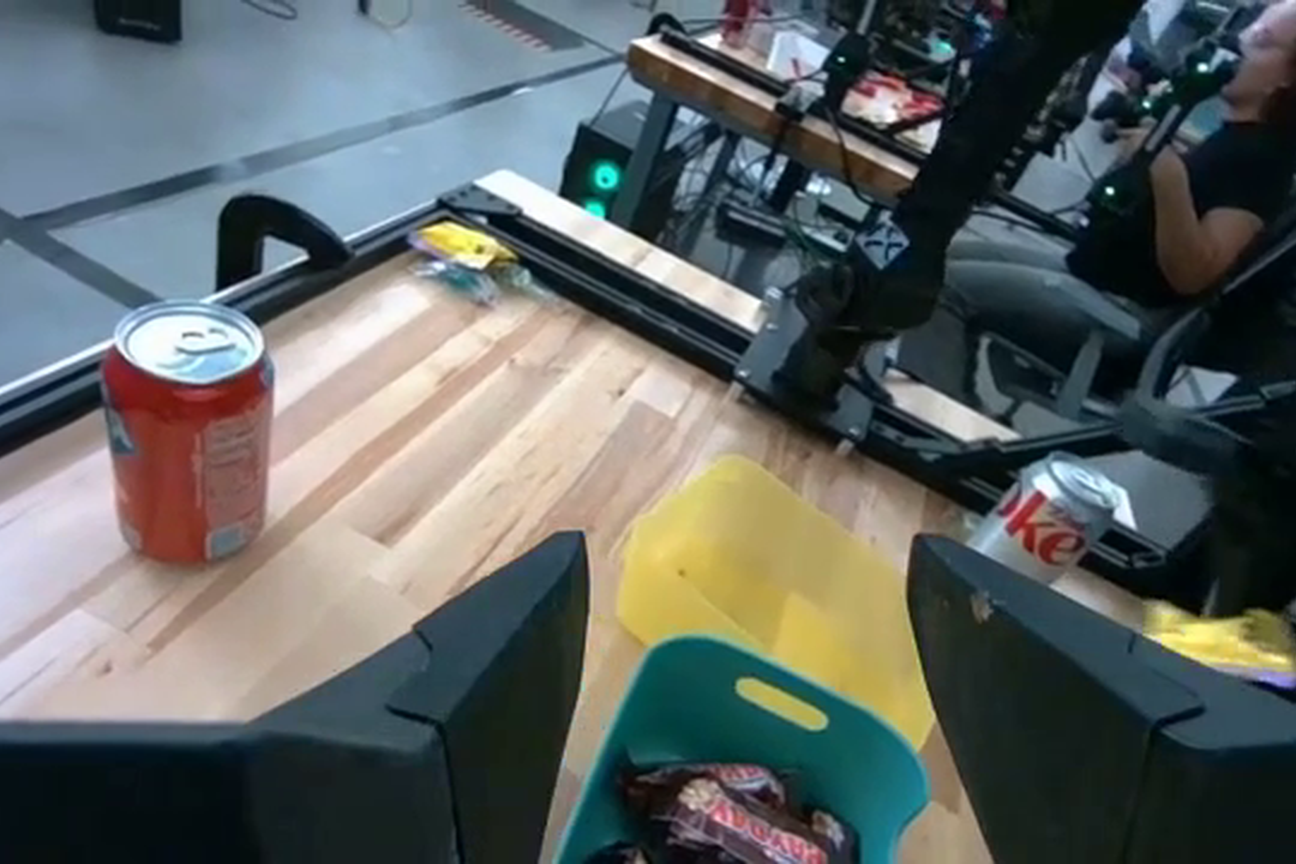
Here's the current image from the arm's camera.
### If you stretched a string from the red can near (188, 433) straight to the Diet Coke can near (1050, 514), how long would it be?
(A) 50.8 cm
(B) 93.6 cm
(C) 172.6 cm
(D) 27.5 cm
A

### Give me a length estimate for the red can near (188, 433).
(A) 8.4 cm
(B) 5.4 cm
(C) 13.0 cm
C

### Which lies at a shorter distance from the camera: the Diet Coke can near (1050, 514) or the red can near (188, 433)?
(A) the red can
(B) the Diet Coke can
A

